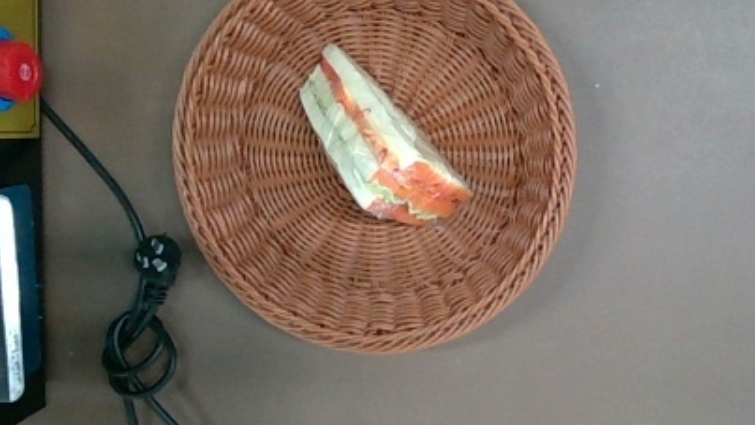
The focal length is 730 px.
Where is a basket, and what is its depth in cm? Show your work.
Pixel: (266, 238)
Edge pixels: (173, 147), (576, 147)
Size in pixels = 576 - 173 = 403 px
Physical size ≈ 29.2 cm
Depth = focal length * physical size / size in pixels = 730 * 29.2 / 403 = 52.9 cm
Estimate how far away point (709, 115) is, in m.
0.562
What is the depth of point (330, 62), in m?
0.522
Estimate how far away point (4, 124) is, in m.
0.521
